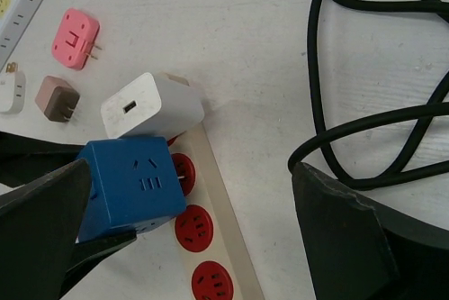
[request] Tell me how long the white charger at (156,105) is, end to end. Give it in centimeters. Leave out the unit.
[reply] 7.5
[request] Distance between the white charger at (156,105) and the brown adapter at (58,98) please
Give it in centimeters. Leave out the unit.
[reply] 21.8
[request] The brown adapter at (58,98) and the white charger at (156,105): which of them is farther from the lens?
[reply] brown adapter
